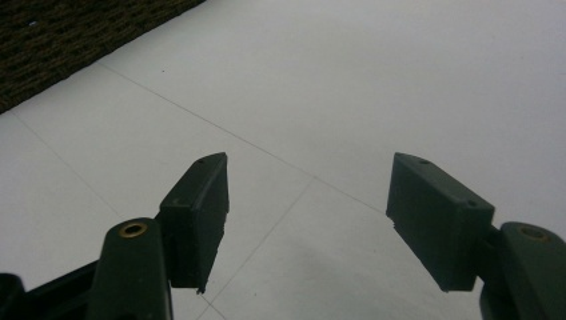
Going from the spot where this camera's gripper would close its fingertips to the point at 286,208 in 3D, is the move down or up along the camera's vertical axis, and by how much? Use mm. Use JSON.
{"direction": "down", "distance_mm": 23}

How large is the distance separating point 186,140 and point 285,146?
0.250ft

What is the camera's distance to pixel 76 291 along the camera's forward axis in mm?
61

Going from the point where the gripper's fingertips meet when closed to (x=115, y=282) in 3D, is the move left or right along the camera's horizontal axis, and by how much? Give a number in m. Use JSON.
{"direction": "left", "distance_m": 0.038}

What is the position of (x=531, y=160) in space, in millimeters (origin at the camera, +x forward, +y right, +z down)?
(171, 148, 1)

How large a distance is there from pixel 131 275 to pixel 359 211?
5.26 inches

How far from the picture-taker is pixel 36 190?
0.676 feet

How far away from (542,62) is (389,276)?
0.715ft

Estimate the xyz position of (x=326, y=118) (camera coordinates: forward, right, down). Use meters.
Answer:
(0.216, 0.033, -0.031)

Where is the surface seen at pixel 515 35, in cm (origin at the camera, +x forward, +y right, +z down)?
(25.1, 20.4, -10.8)

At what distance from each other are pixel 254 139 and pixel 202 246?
14.4 centimetres

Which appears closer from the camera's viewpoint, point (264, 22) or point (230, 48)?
point (230, 48)

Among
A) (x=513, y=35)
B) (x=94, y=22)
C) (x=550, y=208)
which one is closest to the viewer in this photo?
(x=550, y=208)

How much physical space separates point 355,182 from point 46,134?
258mm

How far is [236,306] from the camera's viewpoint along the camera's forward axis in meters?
0.141

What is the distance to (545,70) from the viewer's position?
0.218 metres

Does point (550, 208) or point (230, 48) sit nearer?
point (550, 208)

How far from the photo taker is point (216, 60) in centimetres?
28.5

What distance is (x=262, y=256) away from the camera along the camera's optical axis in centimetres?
15.5

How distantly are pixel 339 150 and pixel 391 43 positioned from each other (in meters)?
0.139

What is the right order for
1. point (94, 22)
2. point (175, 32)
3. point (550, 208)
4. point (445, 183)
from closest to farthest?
1. point (445, 183)
2. point (550, 208)
3. point (94, 22)
4. point (175, 32)

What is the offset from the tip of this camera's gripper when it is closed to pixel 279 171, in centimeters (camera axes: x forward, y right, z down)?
(7.8, -1.1, 0.1)

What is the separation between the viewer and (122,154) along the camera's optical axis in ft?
0.718

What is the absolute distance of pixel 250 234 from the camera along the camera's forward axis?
0.540ft

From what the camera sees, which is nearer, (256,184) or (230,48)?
(256,184)

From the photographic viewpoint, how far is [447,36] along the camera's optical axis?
0.263m

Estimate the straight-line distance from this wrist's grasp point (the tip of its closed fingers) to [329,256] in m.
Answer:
0.061
